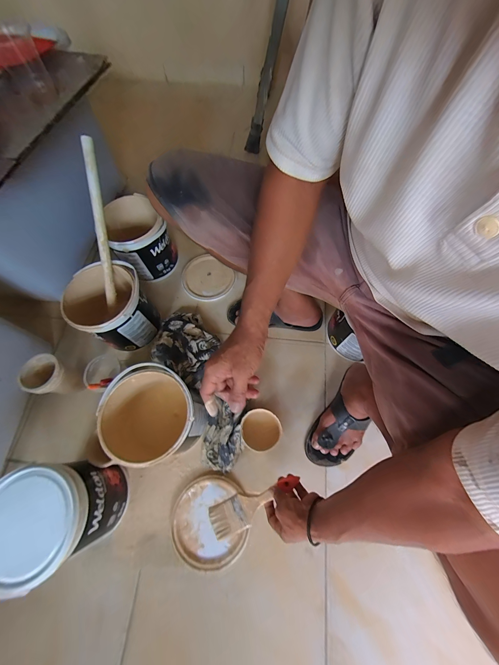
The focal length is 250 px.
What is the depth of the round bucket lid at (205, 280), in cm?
80.9
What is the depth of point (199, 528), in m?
0.554
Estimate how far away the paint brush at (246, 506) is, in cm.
51.3
